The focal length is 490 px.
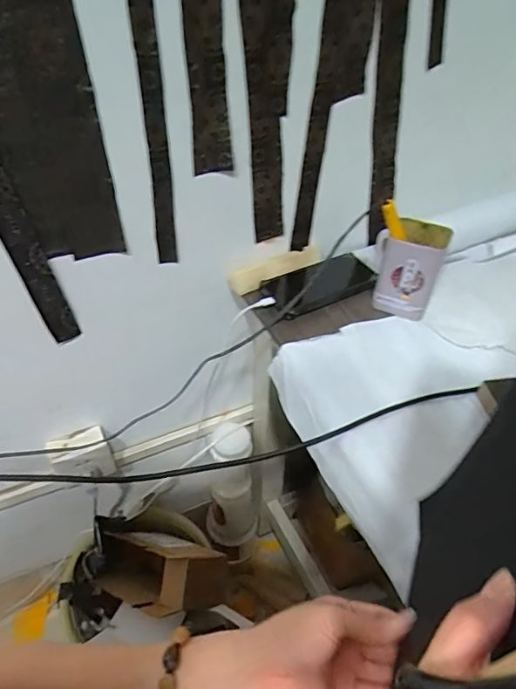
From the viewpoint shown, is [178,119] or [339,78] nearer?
[178,119]

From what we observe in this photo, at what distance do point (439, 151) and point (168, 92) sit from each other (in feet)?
1.356

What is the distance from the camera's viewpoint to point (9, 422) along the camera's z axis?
71.9cm

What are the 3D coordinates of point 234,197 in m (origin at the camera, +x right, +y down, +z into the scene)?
(-0.031, -0.189, 0.631)

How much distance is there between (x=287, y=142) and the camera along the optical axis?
0.608m

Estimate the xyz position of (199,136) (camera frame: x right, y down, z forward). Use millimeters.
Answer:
(-66, -233, 549)

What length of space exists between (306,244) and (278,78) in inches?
9.44

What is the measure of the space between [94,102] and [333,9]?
0.893 feet

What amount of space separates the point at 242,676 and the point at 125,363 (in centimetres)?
46.8

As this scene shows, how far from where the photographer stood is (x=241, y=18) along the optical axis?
502 millimetres

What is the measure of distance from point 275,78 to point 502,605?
0.543 m

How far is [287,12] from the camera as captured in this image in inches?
20.12

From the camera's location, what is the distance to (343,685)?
1.244 ft

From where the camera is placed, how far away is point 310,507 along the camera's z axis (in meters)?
1.121

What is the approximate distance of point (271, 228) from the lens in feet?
2.263

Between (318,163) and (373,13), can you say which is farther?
(318,163)

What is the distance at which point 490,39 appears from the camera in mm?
623

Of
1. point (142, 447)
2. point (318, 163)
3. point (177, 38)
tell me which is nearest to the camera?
point (177, 38)

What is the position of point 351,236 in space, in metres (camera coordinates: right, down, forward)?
(0.146, -0.168, 0.768)

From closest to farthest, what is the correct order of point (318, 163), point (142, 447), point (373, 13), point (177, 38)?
point (177, 38) → point (373, 13) → point (318, 163) → point (142, 447)

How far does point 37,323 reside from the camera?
0.636m

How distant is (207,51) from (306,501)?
3.054 feet
